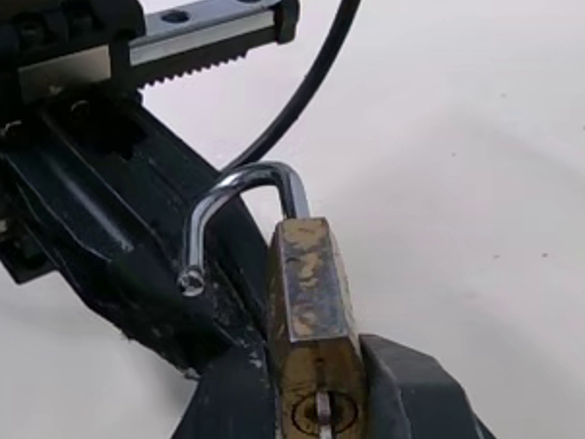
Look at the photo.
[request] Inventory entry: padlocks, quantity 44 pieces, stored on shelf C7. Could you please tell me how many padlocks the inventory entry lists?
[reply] The inventory entry lists 44 pieces.
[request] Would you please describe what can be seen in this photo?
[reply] A worn brass padlock with its shiny shackle open is held between dark gripper fingers. Behind it are black mechanical parts, a metal rail with a toothed strip below it, and a black cable. The background is a plain, pale surface with a few small specks.
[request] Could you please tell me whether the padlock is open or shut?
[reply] It is open.
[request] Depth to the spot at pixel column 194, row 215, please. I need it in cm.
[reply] 12.3 cm
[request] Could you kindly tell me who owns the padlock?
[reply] I can't tell from the photo.
